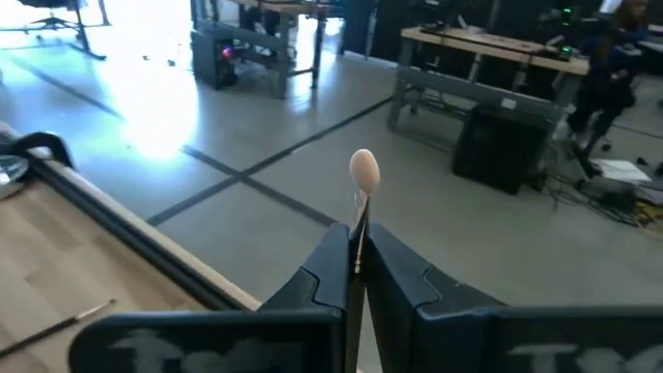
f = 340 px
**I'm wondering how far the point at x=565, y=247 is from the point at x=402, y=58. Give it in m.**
1.79 metres

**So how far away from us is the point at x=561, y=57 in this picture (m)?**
2.21 metres

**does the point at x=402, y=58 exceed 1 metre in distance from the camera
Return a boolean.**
true

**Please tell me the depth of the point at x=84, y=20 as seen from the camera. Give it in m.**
4.10 metres

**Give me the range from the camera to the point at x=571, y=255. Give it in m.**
1.83 metres

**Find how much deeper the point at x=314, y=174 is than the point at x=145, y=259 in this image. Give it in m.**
1.80 metres

